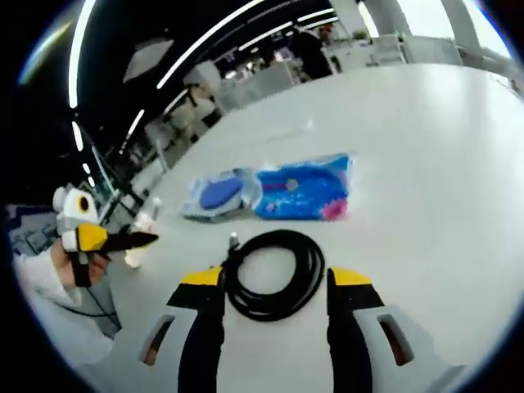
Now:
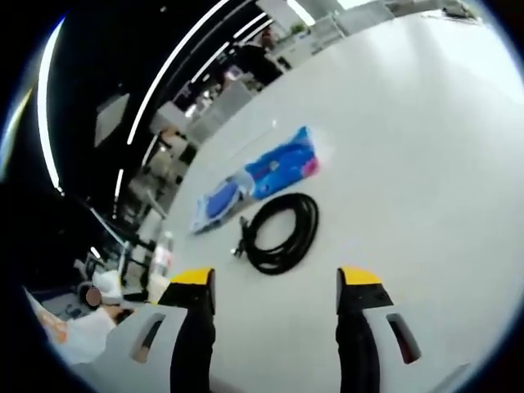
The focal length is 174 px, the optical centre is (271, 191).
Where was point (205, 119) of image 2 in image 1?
[239, 90]
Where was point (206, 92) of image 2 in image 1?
[250, 64]
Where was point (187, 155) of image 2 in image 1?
[211, 118]
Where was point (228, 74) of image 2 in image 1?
[277, 53]
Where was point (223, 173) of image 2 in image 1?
[235, 160]
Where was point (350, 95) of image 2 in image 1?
[406, 135]
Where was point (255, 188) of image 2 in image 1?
[261, 203]
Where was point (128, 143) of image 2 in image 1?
[158, 87]
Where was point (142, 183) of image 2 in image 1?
[157, 129]
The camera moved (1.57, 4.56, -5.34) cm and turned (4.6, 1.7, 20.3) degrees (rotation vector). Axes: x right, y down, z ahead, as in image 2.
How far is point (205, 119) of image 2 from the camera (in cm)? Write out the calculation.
Same point in image 1: (239, 90)
Lens distortion: too large to triangulate
Depth by eye ≈ 111.4 cm
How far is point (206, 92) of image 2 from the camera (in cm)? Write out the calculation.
Same point in image 1: (250, 64)
Lens distortion: too large to triangulate
Depth by eye ≈ 298.7 cm
